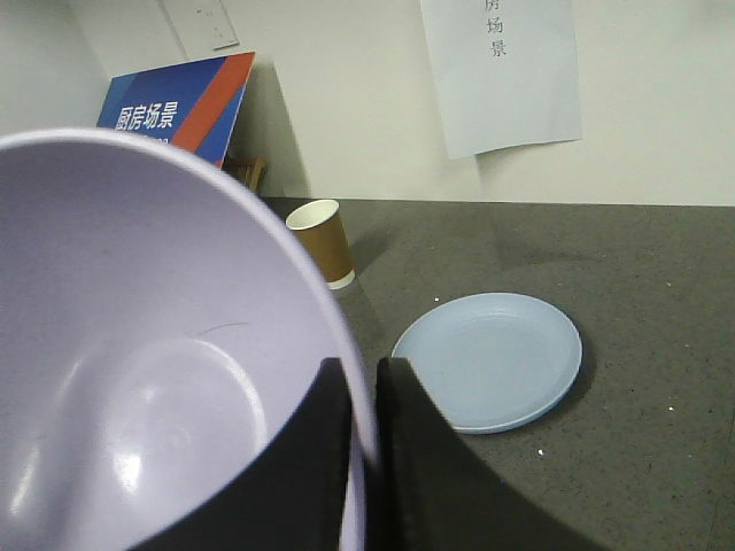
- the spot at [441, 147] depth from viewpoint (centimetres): 102.2
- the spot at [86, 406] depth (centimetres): 17.1
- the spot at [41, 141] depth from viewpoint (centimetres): 12.4
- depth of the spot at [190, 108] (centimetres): 117.8
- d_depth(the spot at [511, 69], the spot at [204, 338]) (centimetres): 66.6
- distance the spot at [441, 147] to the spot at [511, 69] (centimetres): 21.5
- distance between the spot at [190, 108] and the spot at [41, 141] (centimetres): 112.6
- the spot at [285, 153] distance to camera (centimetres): 126.5
